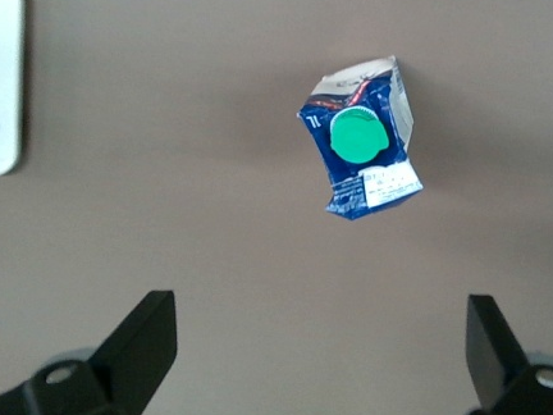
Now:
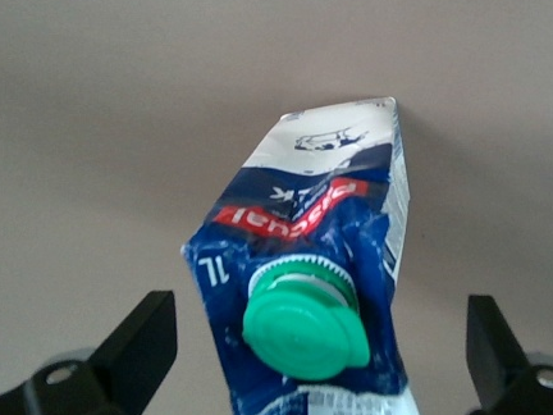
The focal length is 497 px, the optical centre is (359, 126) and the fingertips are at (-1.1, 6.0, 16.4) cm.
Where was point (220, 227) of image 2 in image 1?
[312, 106]
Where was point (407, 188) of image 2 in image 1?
[411, 114]
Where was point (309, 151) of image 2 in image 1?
[345, 86]
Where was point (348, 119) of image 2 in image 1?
[366, 68]
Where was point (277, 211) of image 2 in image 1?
[337, 100]
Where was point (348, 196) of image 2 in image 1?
[371, 82]
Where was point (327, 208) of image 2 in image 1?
[361, 92]
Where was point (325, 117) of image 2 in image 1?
[351, 70]
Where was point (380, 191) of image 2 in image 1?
[387, 83]
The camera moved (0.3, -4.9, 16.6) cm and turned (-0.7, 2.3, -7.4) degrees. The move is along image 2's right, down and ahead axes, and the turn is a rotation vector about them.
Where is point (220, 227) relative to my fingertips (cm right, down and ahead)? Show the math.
Match in image 1: (312, 106)
Lens distortion: small
Without the rotation = (312, 106) rotated by (0.7, -2.3, 7.4) degrees = (295, 93)
Shift in y = 93 − 227 = -134 px
Pixels from centre = 93 − 126 = -33 px
Depth = (focal length × move down − pixels from centre × move ahead) / shift = (497 × (-4.9) − (-33) × 16.6) / (-134) = (-2435.3 − (-547.8)) / (-134) = -1887.5 / (-134) = 14.1 cm
Right of the camera = (x − centre x) × depth / focal length = (220 − 359) × 14.1 / 497 = -3.9 cm
Down from the camera = (y − centre y) × depth / focal length = (227 − 126) × 14.1 / 497 = 2.9 cm
Offset = (right, down, depth) − fingertips = (-3.9, 2.9, 14.1) − (-1.1, 6.0, 16.4) = (-2.8, -3.1, -2.3) cm
Would closing now pinch that exact spot? no
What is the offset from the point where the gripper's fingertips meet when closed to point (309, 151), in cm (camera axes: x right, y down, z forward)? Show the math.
Match in image 1: (345, 86)
Lens distortion: small
Without the rotation = (345, 86) rotated by (0.7, -2.3, 7.4) degrees = (331, 77)
Shift in y = 77 − 151 = -74 px
Pixels from centre = 77 − 126 = -49 px
Depth = (focal length × move down − pixels from centre × move ahead) / shift = (497 × (-4.9) − (-49) × 16.6) / (-74) = (-2435.3 − (-813.4)) / (-74) = -1621.9 / (-74) = 21.9 cm
Right of the camera = (x − centre x) × depth / focal length = (309 − 359) × 21.9 / 497 = -2.2 cm
Down from the camera = (y − centre y) × depth / focal length = (151 − 126) × 21.9 / 497 = 1.1 cm
Offset = (right, down, depth) − fingertips = (-2.2, 1.1, 21.9) − (-1.1, 6.0, 16.4) = (-1.1, -4.9, 5.5) cm
Would closing now pinch that exact spot? no
